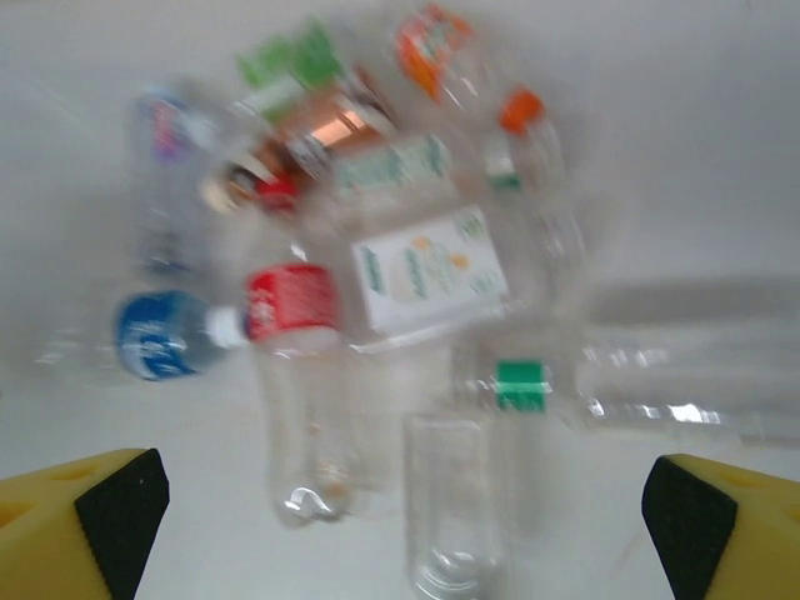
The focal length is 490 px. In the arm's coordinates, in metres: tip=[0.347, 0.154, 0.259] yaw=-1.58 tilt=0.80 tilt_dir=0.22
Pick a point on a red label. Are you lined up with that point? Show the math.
Red label: at (290, 296)
Where the gripper would land if lowered vertically: (485, 461)
Gap right in the image ≈ -0.116 m
Gap up in the image ≈ 0.100 m
Image right, in the arm's axes = (cos(yaw), sin(yaw)) = (cos(-1.58), sin(-1.58)) = (-0.009, -1.000)
Image up, in the arm's axes = (-sin(yaw), cos(yaw)) = (1.000, -0.009)
Move = gap right * image right + gap up * image up = -0.116 * (-0.009, -1.000) + 0.100 * (1.000, -0.009) = (0.101, 0.115) m
Goal = tip + move = (0.347, 0.154) + (0.101, 0.115) = (0.448, 0.269) m
Length of the move = sqrt(0.101^2 + 0.115^2) = 0.153 m
Lined up (within 0.02 m)? 0.153 >= 0.02, so no
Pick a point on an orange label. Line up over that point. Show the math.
Orange label: at (431, 34)
Where the gripper would land if lowered vertically: (485, 461)
Gap right in the image ≈ -0.022 m
Gap up in the image ≈ 0.291 m
Image right, in the arm's axes = (cos(yaw), sin(yaw)) = (cos(-1.58), sin(-1.58)) = (-0.009, -1.000)
Image up, in the arm's axes = (-sin(yaw), cos(yaw)) = (1.000, -0.009)
Move = gap right * image right + gap up * image up = -0.022 * (-0.009, -1.000) + 0.291 * (1.000, -0.009) = (0.291, 0.019) m
Goal = tip + move = (0.347, 0.154) + (0.291, 0.019) = (0.638, 0.173) m
Length of the move = sqrt(0.291^2 + 0.019^2) = 0.292 m
Lined up before moving (within 0.02 m)? 0.292 >= 0.02, so no
